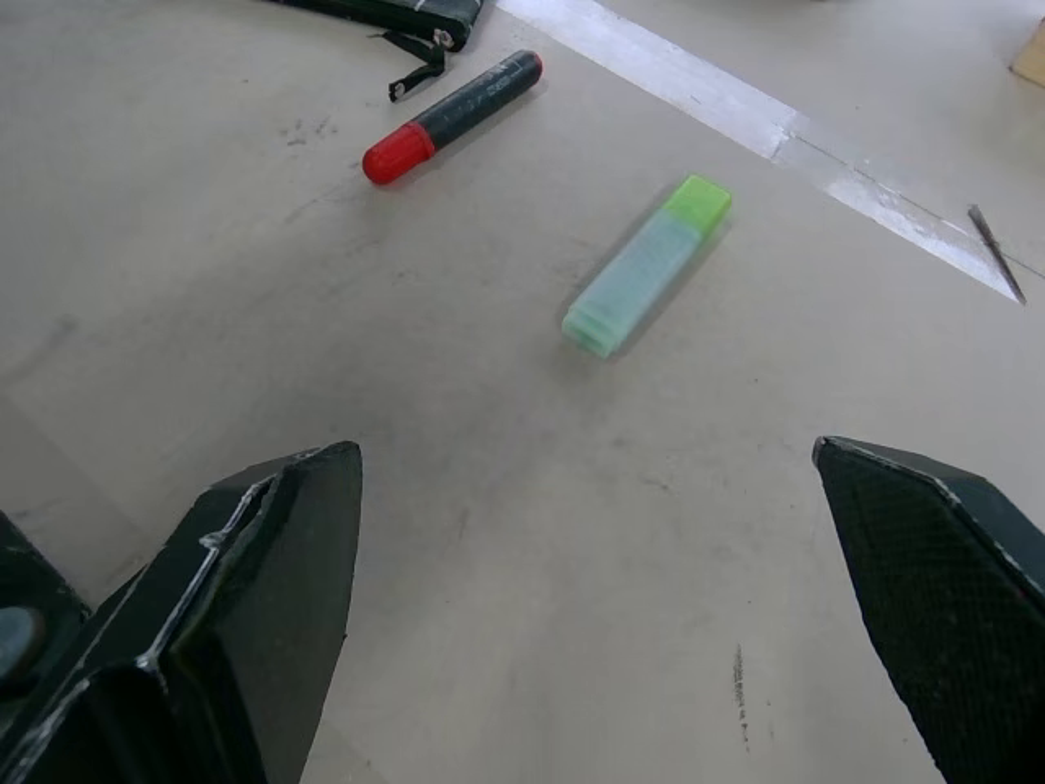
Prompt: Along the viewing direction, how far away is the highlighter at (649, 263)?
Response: 9.2 in.

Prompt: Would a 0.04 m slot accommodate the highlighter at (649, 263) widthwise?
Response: yep

